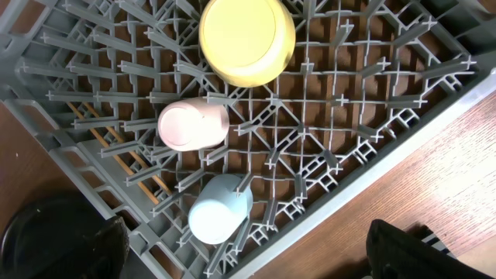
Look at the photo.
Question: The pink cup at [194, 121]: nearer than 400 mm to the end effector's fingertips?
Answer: Yes

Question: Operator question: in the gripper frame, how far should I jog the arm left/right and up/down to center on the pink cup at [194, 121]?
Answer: Left: 60 mm, down: 30 mm

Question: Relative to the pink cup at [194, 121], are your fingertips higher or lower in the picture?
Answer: Lower

